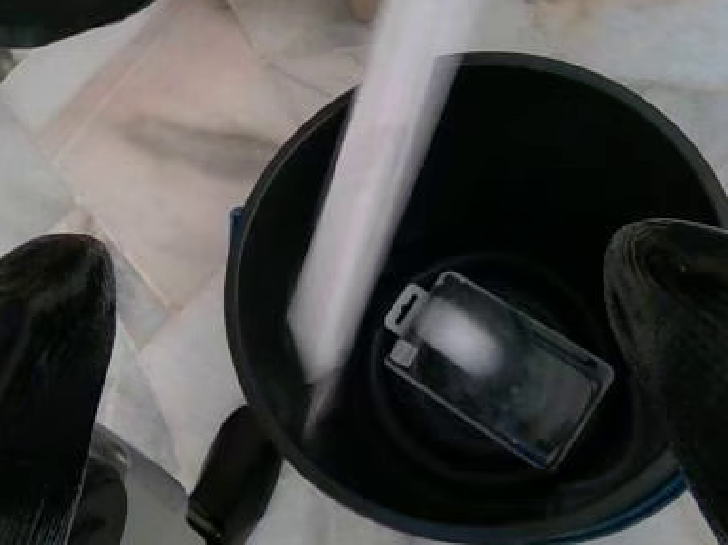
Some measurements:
Looking at this photo, is pixel (25, 116) or pixel (717, 502) farther from where the picture was taken?
Pixel (25, 116)

Looking at this photo, is pixel (189, 289) or pixel (61, 14) farther from where the picture was taken?
Pixel (189, 289)

Looking at this photo, is pixel (73, 219) or pixel (470, 466) farther from where the picture was taken?
Pixel (73, 219)

dist pixel (61, 14) to pixel (291, 413)?
16.7 inches

Is it more than 10 inches from the camera to pixel (291, 413)?
Yes

If I drew a straight line from pixel (73, 219) to pixel (717, 502), how long would it be?
33.9 inches

Pixel (470, 466) to pixel (25, 116), how far?
26.2 inches

